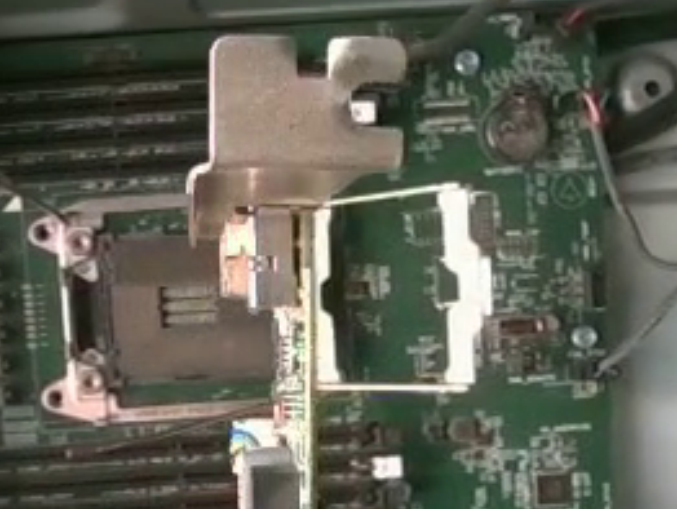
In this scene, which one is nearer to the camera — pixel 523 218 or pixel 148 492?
pixel 148 492

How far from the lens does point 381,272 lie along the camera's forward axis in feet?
1.158

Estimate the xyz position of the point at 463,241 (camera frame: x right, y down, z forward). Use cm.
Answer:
(3.6, -0.3, 30.7)

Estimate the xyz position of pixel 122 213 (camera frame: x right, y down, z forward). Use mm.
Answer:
(-73, -14, 341)

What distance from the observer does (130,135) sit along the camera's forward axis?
13.45 inches

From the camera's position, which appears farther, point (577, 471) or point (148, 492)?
point (577, 471)

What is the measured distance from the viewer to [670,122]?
385 mm

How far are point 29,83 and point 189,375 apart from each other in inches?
4.37

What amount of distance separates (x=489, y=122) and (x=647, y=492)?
0.146m

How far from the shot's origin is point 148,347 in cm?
33.8

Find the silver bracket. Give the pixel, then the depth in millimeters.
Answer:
(293,148), 133 millimeters

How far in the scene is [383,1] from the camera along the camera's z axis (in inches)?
13.62

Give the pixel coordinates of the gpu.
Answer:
(277, 507)

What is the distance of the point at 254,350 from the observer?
1.124 ft

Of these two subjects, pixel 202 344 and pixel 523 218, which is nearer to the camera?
pixel 202 344

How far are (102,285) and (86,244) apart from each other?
0.015m

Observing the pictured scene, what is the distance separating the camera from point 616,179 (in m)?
0.385

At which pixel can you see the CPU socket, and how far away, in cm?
(156, 290), 33.9 cm

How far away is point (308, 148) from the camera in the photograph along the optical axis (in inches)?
5.26

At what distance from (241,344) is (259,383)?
15 mm
